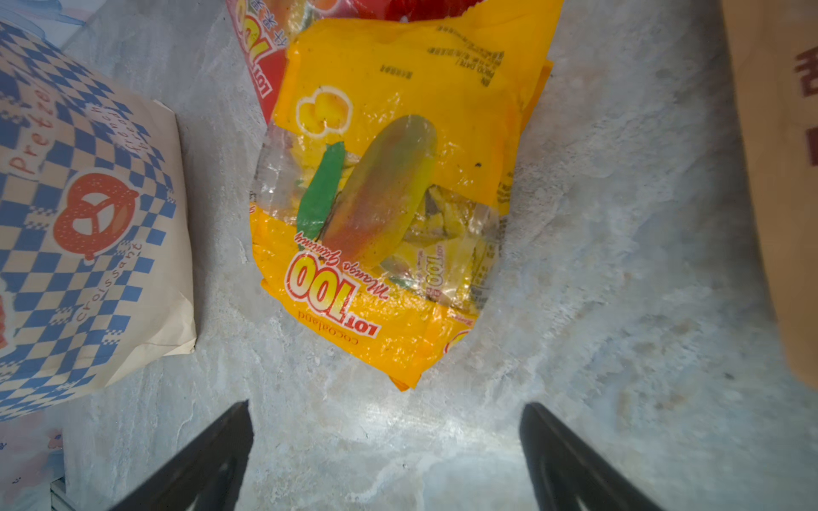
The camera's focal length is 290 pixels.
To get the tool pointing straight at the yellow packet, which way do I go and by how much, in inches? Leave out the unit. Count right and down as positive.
[-0.2, -2.3]
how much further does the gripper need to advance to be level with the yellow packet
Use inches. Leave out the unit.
3.0
